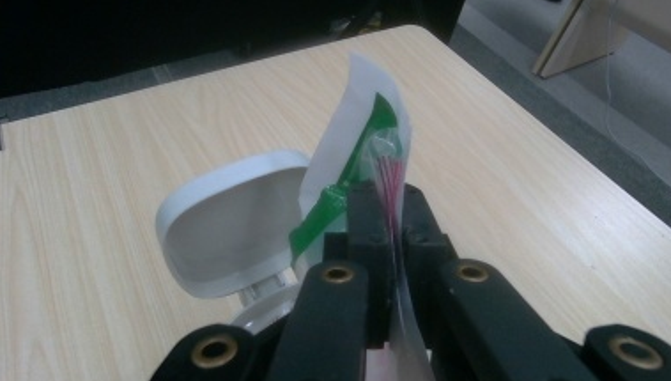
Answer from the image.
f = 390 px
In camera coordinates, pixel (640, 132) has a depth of 1.42 meters.
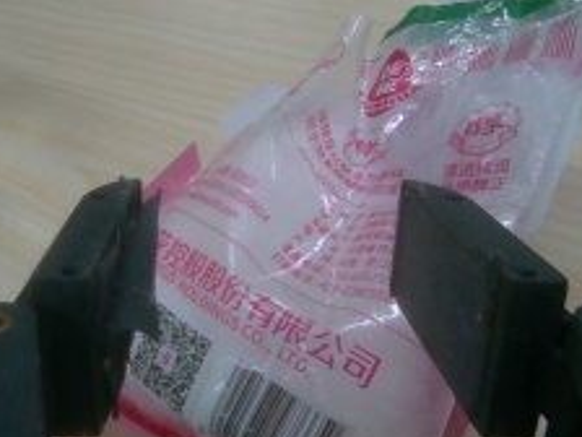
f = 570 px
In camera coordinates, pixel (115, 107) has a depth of 0.28 meters.
